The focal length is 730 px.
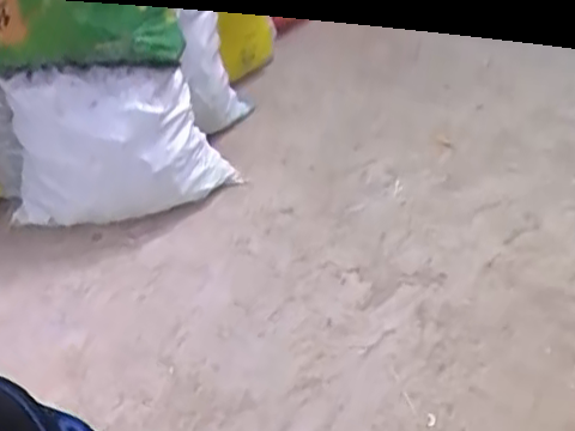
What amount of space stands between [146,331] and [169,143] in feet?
1.013

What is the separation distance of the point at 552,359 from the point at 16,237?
950 mm

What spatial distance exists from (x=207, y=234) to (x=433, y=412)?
19.50 inches

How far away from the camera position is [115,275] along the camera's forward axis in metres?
1.235

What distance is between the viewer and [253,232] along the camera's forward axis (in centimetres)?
123.5

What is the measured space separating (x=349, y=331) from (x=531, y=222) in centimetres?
43.3

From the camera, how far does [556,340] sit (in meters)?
1.108

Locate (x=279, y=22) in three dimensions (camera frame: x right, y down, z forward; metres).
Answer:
(-0.018, -0.448, 1.682)

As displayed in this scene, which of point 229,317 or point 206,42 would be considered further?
point 206,42

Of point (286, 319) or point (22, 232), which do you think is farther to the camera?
point (22, 232)

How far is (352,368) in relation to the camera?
1.057m

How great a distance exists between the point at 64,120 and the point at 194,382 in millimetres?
497

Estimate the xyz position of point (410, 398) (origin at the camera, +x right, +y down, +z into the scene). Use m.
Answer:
(0.175, 0.261, 1.038)

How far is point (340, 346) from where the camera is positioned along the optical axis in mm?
1057

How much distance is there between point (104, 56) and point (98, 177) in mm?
212

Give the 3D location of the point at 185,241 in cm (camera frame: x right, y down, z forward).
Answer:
(-18.0, 4.5, 127.6)

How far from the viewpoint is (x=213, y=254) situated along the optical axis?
3.990 ft

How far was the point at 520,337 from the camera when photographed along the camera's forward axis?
1144mm

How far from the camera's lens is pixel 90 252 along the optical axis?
1.285 metres

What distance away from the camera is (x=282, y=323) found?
3.586 ft

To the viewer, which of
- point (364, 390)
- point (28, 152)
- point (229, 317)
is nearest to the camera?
point (364, 390)

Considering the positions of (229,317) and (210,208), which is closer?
(229,317)

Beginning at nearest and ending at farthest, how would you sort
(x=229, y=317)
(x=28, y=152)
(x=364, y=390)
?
(x=364, y=390)
(x=229, y=317)
(x=28, y=152)
